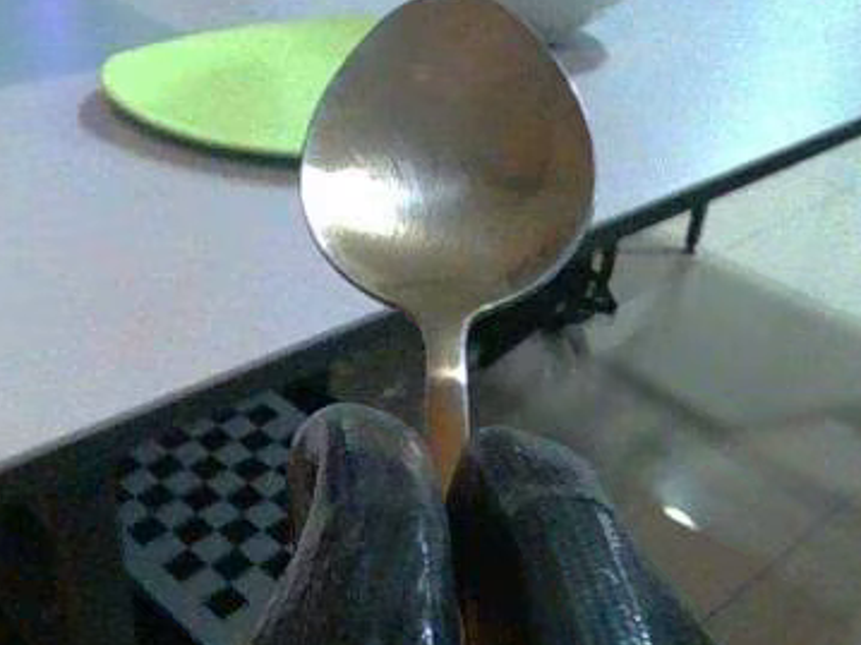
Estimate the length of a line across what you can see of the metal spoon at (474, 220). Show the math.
True span ≈ 3.9 cm
Edge pixels: (353, 284), (593, 158)
Span in pixels = √((593 − 353)² + (284 − 158)²) = 271 px
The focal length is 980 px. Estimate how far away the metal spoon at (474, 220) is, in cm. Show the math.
Distance = focal length × true span ÷ span in pixels = 980 × 3.9 ÷ 271 = 14.1 cm
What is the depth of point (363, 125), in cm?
14.2
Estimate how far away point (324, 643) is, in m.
0.064
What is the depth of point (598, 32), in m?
0.724
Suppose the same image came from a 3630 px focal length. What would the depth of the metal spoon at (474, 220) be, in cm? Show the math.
Distance = focal length × true span ÷ span in pixels = 3630 × 3.9 ÷ 271 = 52.2 cm
